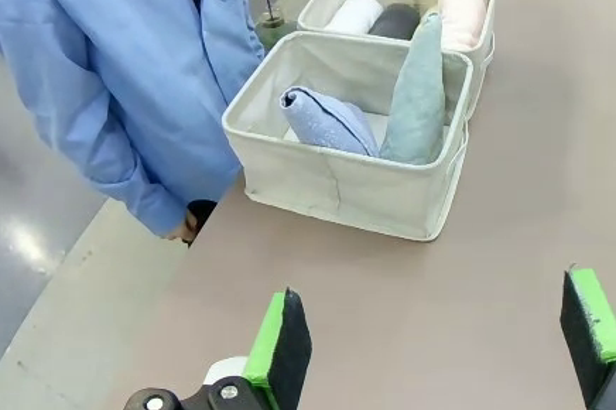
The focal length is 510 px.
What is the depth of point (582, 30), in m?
0.955
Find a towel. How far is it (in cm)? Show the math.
Position in the image: (414, 136)
Edges: (396, 82), (444, 94)
Span in pixels = sqrt((444 - 396)^2 + (94 - 82)^2) = 49 px
Actual span ≈ 6.4 cm
Distance = focal length * actual span / span in pixels = 510 * 6.4 / 49 = 66.6 cm
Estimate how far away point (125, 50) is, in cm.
64.7
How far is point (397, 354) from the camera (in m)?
0.540
